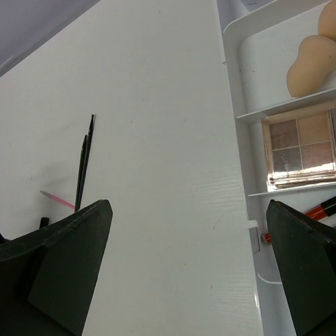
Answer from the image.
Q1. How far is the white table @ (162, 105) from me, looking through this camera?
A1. 15.1 in

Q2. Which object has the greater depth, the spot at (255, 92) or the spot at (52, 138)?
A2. the spot at (52, 138)

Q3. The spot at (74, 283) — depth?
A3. 4.2 in

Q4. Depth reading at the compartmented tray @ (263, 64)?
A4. 11.6 in

